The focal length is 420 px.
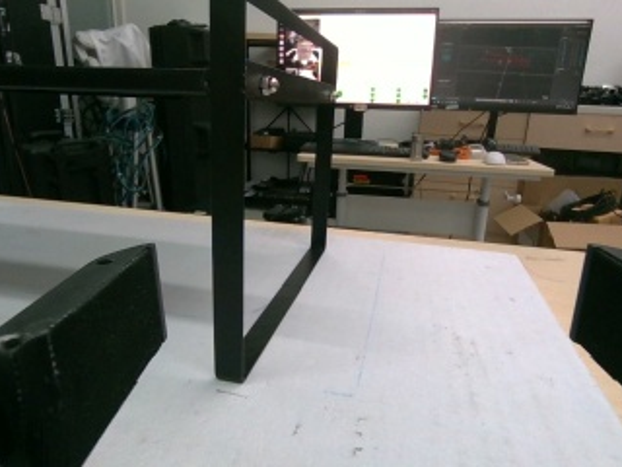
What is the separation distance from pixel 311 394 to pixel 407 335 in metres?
0.091

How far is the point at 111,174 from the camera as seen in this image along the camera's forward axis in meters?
2.130

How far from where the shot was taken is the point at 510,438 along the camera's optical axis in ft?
0.661

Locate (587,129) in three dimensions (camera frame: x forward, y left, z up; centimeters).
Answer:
(209.6, -142.2, 53.4)

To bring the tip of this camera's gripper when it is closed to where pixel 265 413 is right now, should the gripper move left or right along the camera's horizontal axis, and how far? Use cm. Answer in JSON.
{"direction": "left", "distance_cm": 3.6}

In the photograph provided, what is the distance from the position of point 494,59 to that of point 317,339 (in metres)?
1.555

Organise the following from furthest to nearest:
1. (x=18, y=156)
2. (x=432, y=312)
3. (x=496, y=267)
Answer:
(x=18, y=156) → (x=496, y=267) → (x=432, y=312)

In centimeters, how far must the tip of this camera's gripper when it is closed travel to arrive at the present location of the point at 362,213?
165.5

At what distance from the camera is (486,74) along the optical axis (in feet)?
4.983

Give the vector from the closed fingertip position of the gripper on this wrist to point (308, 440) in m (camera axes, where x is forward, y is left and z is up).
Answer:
(0.086, 0.015, -0.089)

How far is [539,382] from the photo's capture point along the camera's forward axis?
24.3cm

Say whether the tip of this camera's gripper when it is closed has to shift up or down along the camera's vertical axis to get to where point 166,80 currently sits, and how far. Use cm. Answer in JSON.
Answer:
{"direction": "up", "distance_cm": 9.4}

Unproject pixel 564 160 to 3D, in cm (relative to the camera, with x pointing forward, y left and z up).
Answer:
(221.7, -137.3, 39.5)

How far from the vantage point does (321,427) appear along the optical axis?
0.676 ft

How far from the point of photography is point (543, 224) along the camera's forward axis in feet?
6.315

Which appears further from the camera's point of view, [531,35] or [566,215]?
[566,215]

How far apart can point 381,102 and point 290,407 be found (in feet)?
4.988

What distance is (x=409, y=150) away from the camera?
1.448 meters

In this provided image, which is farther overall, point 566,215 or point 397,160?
point 566,215

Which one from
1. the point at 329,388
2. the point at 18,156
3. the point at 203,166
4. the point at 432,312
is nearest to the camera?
the point at 329,388

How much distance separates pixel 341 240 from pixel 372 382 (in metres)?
0.258

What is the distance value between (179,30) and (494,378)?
247.9 cm

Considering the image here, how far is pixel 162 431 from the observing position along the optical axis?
201mm

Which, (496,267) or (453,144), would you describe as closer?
(496,267)

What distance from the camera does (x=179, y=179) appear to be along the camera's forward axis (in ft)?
8.066

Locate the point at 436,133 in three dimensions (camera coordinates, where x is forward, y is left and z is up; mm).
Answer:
(2377, -717, 572)

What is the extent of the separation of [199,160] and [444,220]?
1.451 meters
